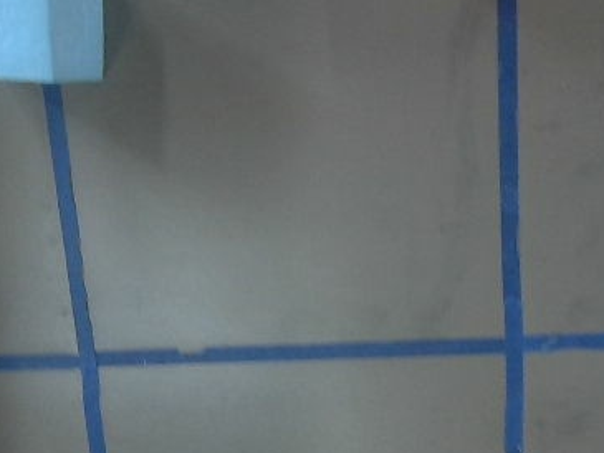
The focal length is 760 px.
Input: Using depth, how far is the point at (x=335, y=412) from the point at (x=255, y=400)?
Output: 4.7 cm
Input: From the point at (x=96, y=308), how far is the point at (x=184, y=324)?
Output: 5.2 cm
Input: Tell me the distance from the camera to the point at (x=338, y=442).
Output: 44.2 cm
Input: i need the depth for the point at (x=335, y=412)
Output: 43.9 cm
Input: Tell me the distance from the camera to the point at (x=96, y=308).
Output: 45.0 cm
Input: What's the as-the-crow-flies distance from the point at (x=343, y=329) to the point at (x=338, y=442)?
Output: 6.9 cm
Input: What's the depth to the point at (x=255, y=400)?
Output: 44.6 cm
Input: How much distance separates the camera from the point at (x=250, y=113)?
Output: 41.6 cm
